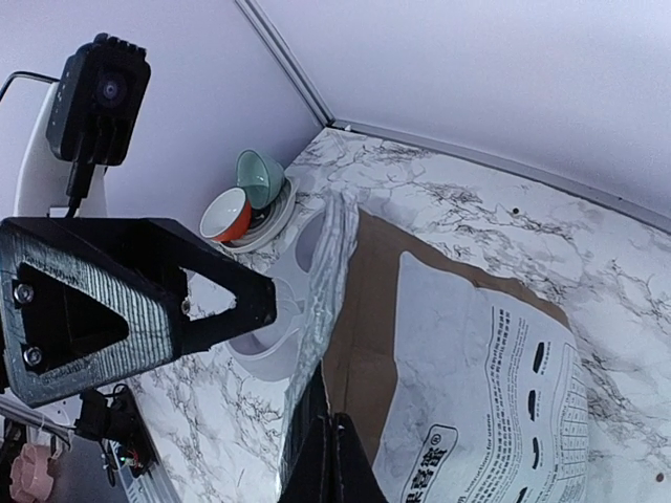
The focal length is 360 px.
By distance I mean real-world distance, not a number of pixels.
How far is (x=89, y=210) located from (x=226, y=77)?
636 mm

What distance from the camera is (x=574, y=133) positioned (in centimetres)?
37.6

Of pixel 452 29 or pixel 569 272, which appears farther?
pixel 452 29

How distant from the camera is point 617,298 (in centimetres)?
31.8

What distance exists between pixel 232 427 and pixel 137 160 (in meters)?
0.513

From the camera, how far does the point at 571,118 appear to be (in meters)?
0.363

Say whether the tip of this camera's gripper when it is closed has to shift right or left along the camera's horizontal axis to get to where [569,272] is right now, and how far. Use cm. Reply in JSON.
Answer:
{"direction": "right", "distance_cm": 29.0}

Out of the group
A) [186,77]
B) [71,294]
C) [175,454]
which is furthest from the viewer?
[186,77]

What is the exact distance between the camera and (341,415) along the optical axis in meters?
0.090

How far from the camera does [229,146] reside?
2.421 ft

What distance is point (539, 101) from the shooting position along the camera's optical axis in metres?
0.383

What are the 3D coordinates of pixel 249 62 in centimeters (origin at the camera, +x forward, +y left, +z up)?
(68.7, 16.5, 39.6)

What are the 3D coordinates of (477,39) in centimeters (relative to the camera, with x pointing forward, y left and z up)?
(37.7, -19.1, 26.5)

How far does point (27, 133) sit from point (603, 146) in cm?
89.6

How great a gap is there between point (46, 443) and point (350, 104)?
3.851ft

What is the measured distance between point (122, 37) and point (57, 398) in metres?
0.671

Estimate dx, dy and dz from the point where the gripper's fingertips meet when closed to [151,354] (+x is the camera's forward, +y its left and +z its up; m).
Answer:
(-0.012, 0.045, 0.025)

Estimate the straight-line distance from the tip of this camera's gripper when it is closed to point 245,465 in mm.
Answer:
432

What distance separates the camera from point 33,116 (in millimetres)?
464

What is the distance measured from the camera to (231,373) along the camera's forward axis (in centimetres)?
53.5

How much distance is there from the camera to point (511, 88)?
0.402 m

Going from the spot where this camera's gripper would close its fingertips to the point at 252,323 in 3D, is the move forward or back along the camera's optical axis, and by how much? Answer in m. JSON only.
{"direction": "forward", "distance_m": 0.029}

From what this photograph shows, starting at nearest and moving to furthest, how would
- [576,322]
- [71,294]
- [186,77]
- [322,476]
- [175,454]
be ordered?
[322,476]
[71,294]
[576,322]
[175,454]
[186,77]

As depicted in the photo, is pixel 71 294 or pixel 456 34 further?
pixel 456 34

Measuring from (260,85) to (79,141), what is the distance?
0.687 metres

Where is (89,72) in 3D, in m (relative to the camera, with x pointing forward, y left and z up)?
(0.108, 0.092, 0.068)

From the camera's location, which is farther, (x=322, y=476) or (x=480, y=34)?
(x=480, y=34)
